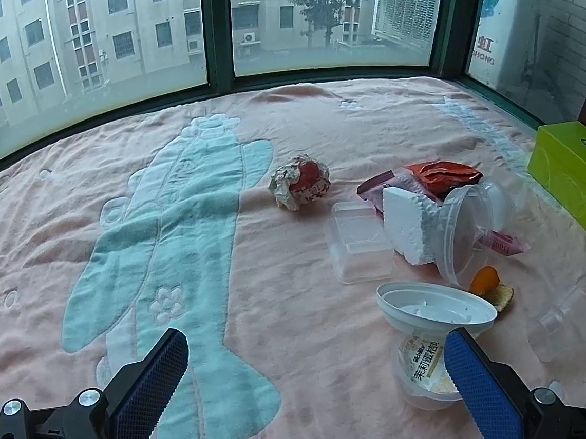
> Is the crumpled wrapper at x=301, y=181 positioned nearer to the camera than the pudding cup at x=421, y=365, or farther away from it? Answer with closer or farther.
farther
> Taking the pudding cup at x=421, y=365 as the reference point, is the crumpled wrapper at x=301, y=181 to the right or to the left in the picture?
left
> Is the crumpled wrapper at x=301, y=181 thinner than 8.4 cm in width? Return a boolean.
true
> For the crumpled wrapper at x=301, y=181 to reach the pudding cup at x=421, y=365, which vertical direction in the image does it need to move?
down
